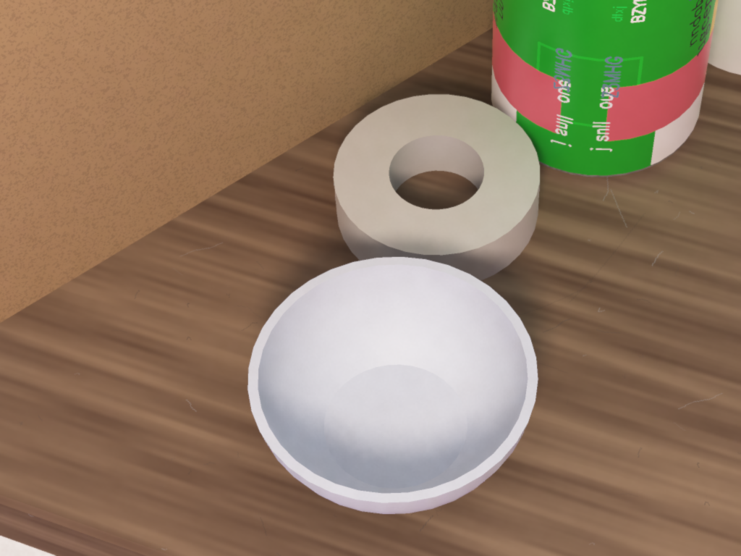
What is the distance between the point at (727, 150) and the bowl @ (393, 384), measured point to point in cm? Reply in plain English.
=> Somewhere around 15.1 cm.
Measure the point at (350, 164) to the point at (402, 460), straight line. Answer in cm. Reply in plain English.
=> roughly 10.8 cm
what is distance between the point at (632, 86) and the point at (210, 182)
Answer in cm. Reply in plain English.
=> Roughly 14.8 cm in a straight line.
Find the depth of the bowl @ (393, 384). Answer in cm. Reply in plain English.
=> About 54.8 cm from the camera.
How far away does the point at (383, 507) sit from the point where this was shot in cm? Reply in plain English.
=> Approximately 49.3 cm.
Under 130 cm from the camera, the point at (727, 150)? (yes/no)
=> yes
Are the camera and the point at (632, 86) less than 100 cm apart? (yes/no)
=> yes
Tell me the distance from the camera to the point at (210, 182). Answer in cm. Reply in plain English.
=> Around 59.5 cm.
